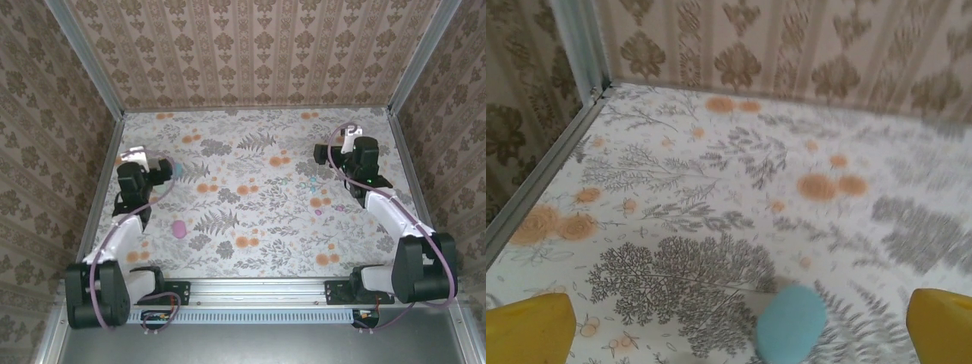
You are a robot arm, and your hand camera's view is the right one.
Input: Is the teal case at [791, 326] more than 2cm in width?
Output: yes
Input: What size is the teal case at [791, 326] along its longest edge?
Output: about 6.2cm
